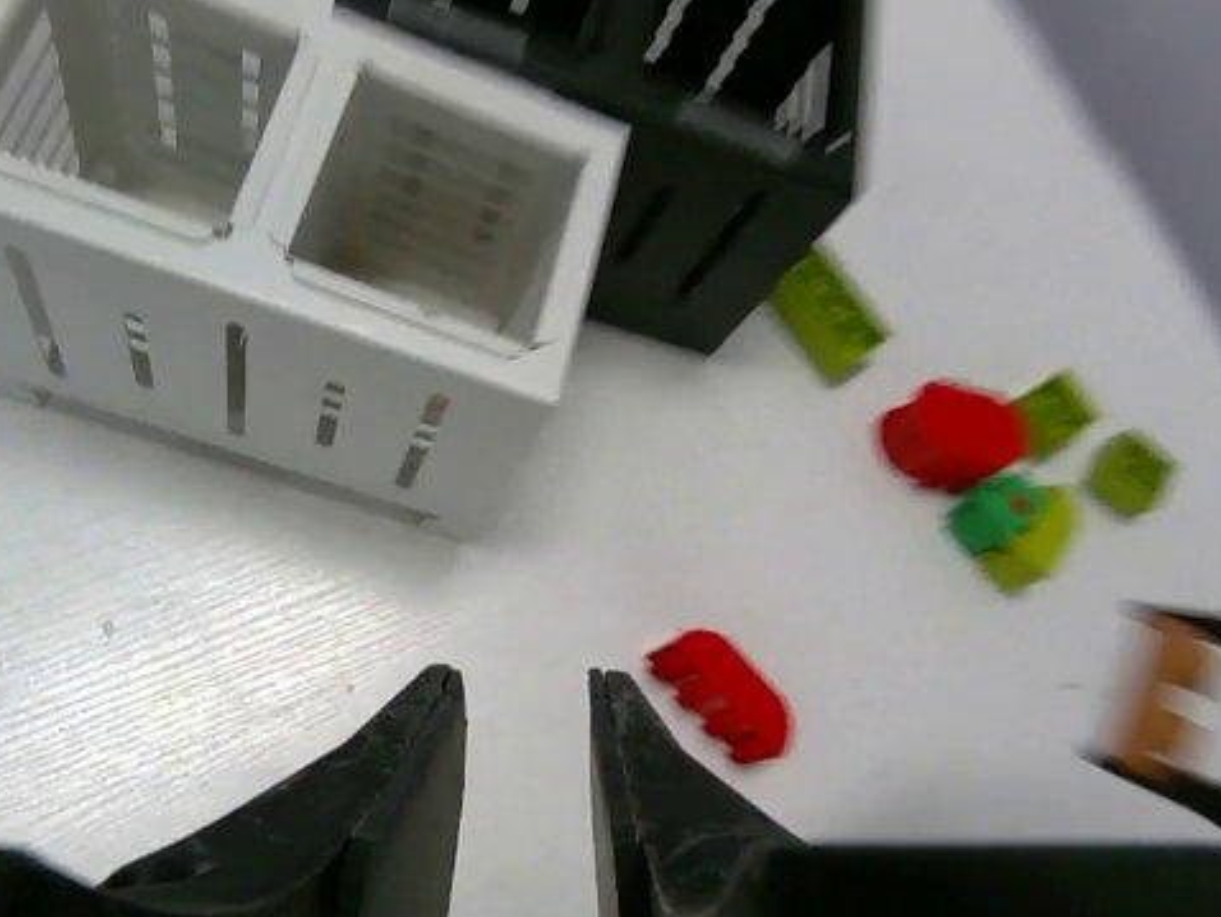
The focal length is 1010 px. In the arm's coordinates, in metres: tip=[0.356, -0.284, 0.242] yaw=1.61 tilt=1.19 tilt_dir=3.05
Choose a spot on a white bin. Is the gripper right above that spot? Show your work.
White bin: pixel (320, 325)
Spot straight below the gripper: (349, 800)
Error right in the image ≈ -0.029 m
Error up in the image ≈ 0.121 m
Image right, in the arm's axes = (cos(yaw), sin(yaw)) = (cos(1.61), sin(1.61)) = (-0.039, 0.999)
Image up, in the arm's axes = (-sin(yaw), cos(yaw)) = (-0.999, -0.039)
Move = error right × image right + error up × image up = -0.029 × (-0.039, 0.999) + 0.121 × (-0.999, -0.039) = (-0.120, -0.034) m
Target = tip + move = (0.356, -0.284) + (-0.120, -0.034) = (0.236, -0.318) m
Distance to move = √((-0.120)² + (-0.034)²) = 0.125 m
Lined up (within 0.02 m)? 0.125 ≥ 0.02, so no
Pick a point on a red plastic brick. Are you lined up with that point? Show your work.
Red plastic brick: pixel (719, 683)
Spot straight below the gripper: (349, 800)
Error right in the image ≈ 0.136 m
Error up in the image ≈ 0.047 m
Image right, in the arm's axes = (cos(yaw), sin(yaw)) = (cos(1.61), sin(1.61)) = (-0.039, 0.999)
Image up, in the arm's axes = (-sin(yaw), cos(yaw)) = (-0.999, -0.039)
Move = error right × image right + error up × image up = 0.136 × (-0.039, 0.999) + 0.047 × (-0.999, -0.039) = (-0.052, 0.134) m
Target = tip + move = (0.356, -0.284) + (-0.052, 0.134) = (0.304, -0.150) m
Distance to move = √((-0.052)² + 0.134²) = 0.144 m
Lined up (within 0.02 m)? 0.144 ≥ 0.02, so no
